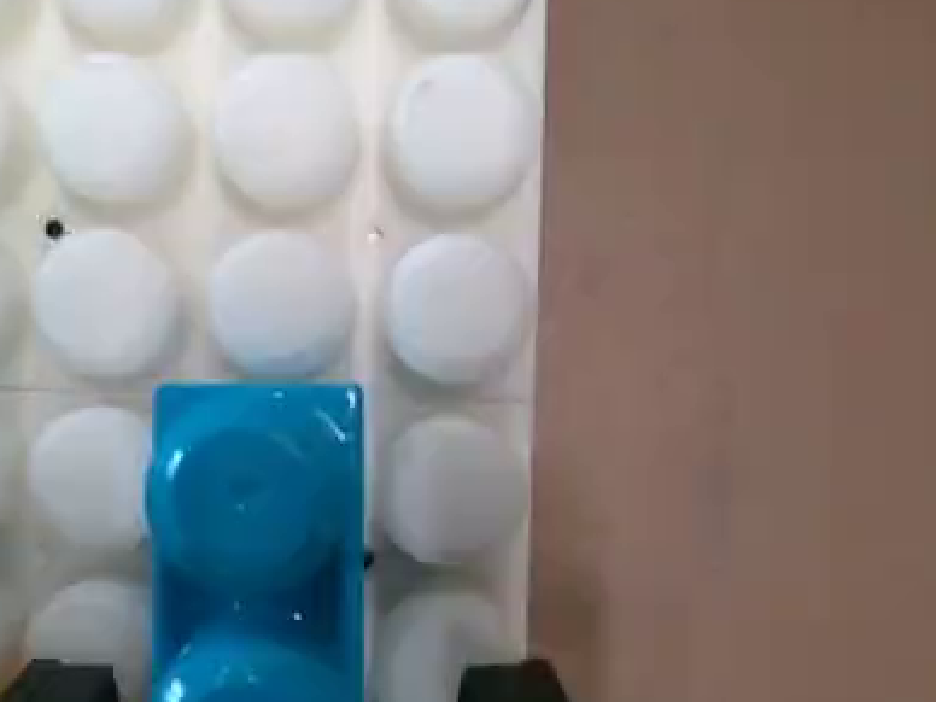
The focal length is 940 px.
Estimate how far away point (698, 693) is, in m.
0.198
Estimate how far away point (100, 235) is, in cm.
16.7
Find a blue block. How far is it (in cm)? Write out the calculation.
Pixel: (256, 483)
Opposite edges: (155, 676), (363, 676)
Span in pixels = 363 - 155 = 208 px
Physical span ≈ 2.7 cm
Depth = focal length · physical span / span in pixels = 940 · 2.7 / 208 = 12.2 cm
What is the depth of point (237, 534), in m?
0.120
